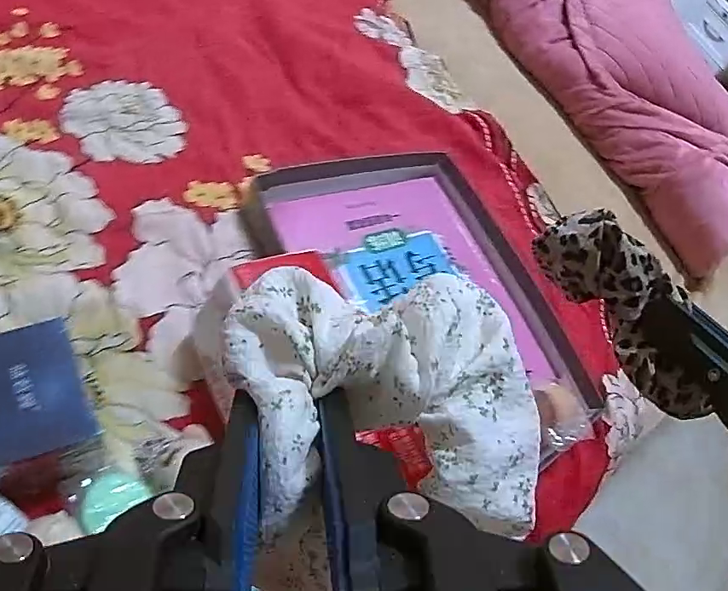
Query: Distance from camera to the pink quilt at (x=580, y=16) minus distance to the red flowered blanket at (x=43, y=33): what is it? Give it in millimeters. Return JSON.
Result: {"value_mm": 398}
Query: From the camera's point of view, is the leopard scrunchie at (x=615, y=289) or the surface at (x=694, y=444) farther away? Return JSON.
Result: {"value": "surface at (x=694, y=444)"}
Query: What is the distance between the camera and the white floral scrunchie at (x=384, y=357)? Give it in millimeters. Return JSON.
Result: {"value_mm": 119}
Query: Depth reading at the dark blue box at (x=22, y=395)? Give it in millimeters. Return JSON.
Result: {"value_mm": 227}
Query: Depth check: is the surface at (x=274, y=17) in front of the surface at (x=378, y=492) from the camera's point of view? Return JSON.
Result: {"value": false}
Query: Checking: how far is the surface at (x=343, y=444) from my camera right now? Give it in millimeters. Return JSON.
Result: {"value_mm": 100}
